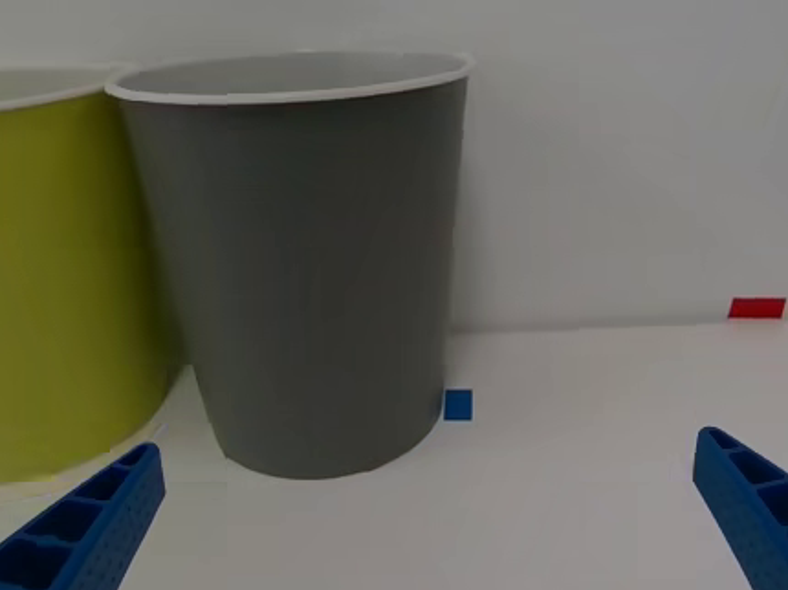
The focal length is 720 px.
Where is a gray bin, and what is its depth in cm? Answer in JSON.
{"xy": [323, 264], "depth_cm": 36.9}
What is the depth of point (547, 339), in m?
0.576
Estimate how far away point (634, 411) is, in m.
0.478
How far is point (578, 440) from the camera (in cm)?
45.1
